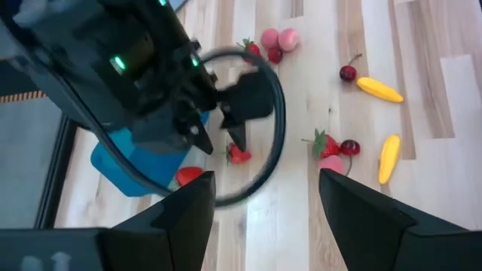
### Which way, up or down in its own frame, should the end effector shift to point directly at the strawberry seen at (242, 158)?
down

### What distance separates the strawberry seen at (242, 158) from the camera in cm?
36.6

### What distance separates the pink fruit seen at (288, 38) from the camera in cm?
38.3

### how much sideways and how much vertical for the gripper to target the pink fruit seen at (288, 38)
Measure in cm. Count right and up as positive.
[6.0, 7.1]

